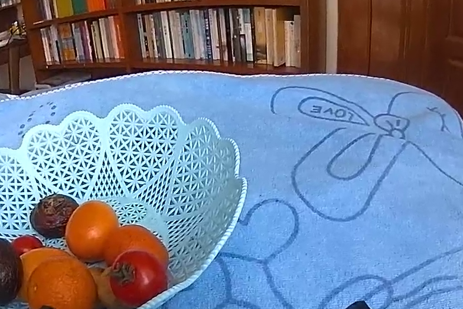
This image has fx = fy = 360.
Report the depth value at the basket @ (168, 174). about 287 millimeters
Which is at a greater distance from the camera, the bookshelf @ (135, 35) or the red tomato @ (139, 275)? the bookshelf
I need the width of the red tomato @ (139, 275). about 26 millimeters
